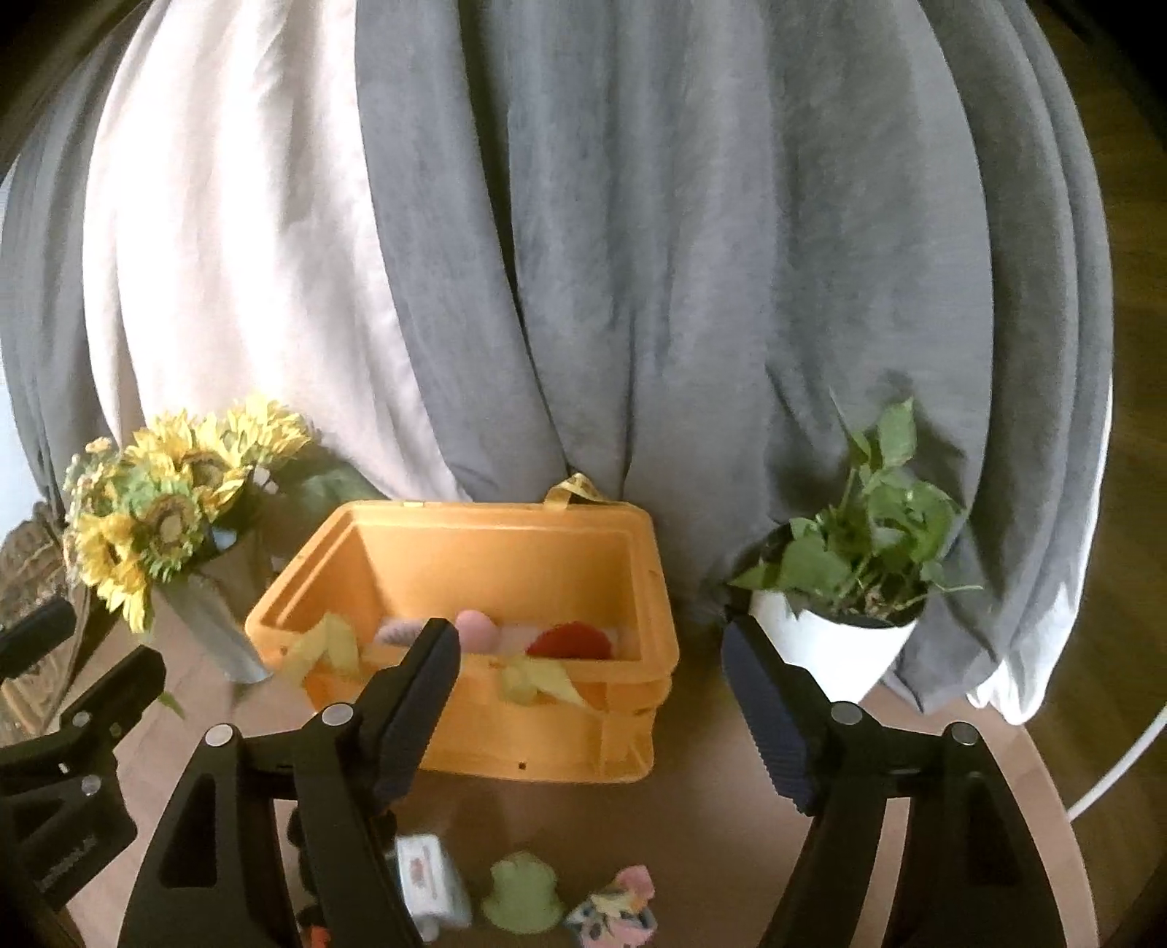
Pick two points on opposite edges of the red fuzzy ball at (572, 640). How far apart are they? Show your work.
Real span ≈ 6.2 cm
Opposite edges: (535, 639), (611, 642)
Span in the image = √((611 - 535)² + (642 - 639)²) = 76 px
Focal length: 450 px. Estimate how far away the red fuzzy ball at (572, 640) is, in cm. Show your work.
Distance from the camera = focal length × real span / span in the image = 450 × 6.2 / 76 = 36.7 cm
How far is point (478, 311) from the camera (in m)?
0.301
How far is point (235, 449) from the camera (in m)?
0.275
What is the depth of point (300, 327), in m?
0.306
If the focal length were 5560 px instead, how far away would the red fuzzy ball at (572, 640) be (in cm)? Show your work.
Distance from the camera = focal length × real span / span in the image = 5560 × 6.2 / 76 = 453.6 cm
